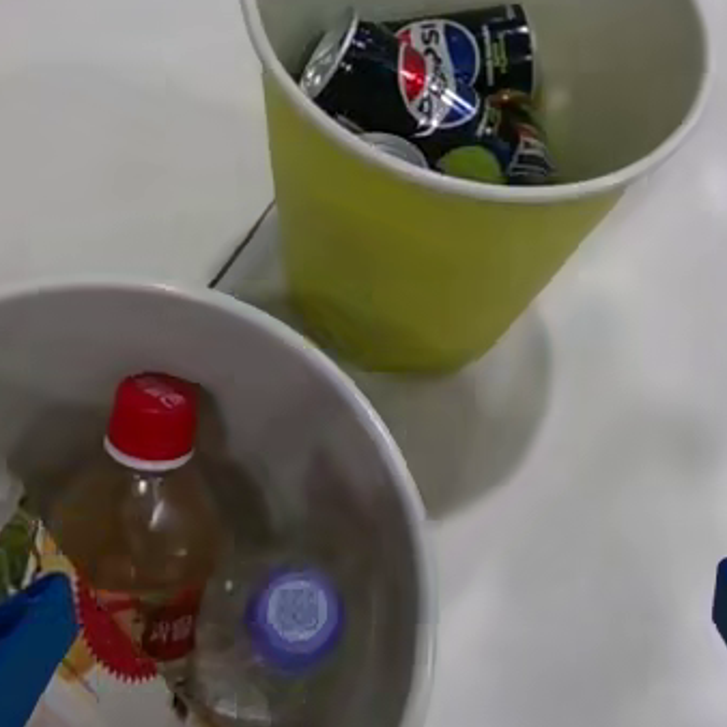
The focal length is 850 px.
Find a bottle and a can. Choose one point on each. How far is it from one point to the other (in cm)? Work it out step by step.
Bottle: pixel (147, 528), depth: about 31.1 cm
Can: pixel (491, 50), depth: about 44.1 cm
Difference in the image plane: about 26.3 cm
Depth difference = 44.1 - 31.1 = 13.0 cm
Total distance = sqrt(difference in the image plane^2 + depth difference^2) = sqrt(26.3^2 + 13.0^2) = 29.3 cm
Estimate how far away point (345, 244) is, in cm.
39.9
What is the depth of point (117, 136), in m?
0.572
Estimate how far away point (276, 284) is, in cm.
54.5
